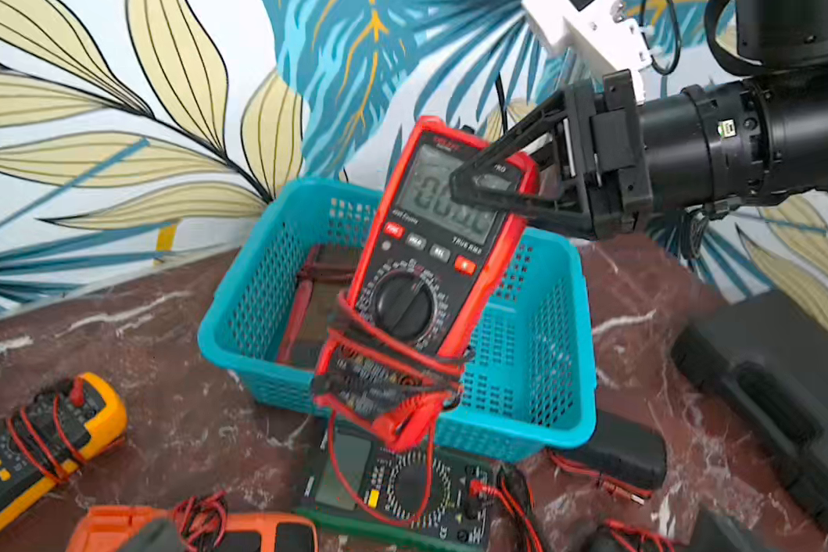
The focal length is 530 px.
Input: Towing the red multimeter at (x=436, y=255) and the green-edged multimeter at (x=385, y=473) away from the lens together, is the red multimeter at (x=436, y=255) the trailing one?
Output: yes
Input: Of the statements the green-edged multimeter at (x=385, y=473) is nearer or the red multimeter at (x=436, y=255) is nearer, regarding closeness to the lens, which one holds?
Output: the red multimeter is nearer
